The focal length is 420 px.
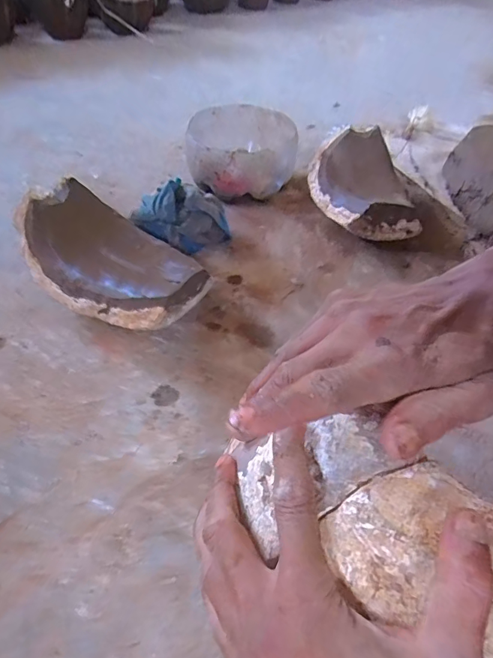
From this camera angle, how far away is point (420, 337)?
0.222m

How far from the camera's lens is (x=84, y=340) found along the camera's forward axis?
2.174 ft

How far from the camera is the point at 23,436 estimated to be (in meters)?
0.553

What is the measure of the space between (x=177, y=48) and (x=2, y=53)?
0.664 m

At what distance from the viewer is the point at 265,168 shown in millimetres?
876

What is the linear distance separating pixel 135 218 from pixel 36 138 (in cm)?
58.3

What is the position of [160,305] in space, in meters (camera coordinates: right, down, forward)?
(-0.121, -0.033, 0.597)

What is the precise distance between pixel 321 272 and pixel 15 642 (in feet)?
2.186

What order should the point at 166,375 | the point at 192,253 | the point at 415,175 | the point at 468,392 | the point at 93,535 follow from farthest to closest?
the point at 415,175 → the point at 192,253 → the point at 166,375 → the point at 93,535 → the point at 468,392

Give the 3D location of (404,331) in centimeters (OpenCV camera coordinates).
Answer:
(8.4, 0.1, 22.4)

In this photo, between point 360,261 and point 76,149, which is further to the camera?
point 76,149

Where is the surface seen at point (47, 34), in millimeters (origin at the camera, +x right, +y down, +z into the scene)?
(-785, -1161, 1672)

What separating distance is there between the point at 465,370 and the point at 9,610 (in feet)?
1.613

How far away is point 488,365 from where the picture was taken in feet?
0.703

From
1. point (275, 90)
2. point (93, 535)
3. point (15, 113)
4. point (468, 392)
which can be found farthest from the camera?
point (275, 90)

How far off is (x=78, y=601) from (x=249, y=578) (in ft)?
1.098

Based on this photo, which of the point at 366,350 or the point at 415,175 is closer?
the point at 366,350

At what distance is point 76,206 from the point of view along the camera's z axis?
2.350 feet

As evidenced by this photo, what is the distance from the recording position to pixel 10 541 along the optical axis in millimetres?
475

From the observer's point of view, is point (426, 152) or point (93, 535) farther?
point (426, 152)

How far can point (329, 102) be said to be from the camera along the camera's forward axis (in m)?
1.368

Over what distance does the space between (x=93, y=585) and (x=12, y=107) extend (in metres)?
1.336

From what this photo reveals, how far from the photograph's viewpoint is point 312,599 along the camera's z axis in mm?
181
